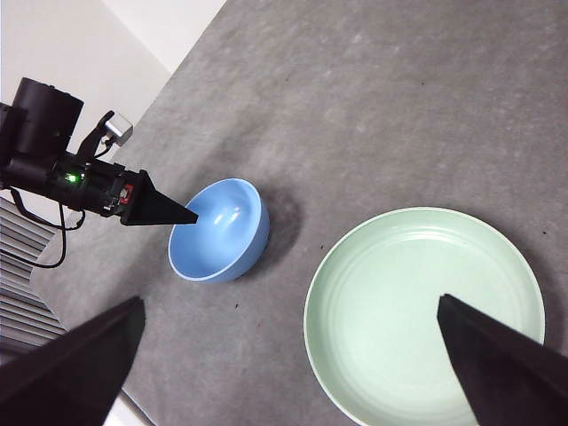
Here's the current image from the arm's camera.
Operator: how far is the green plate at x=377, y=354 off the gripper line vertically in the hand cam
Measure in cm. Number only. Positive means down.
Robot: 17.5
Operator: Left of the end effector or right of it, where's the blue bowl at x=214, y=250?
Robot: left
Operator: Tell me whether the green plate at x=377, y=354 is left or right of the end effector.
Robot: right
